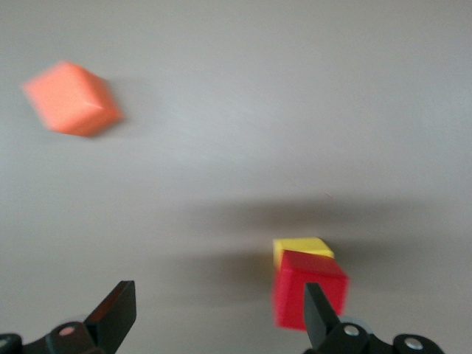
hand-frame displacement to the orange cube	14.4 centimetres to the left, 12.6 centimetres up and 11.1 centimetres forward.
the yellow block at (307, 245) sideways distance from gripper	8.1 centimetres to the right.
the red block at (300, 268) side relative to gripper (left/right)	Right.
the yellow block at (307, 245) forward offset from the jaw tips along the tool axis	12.7 centimetres.
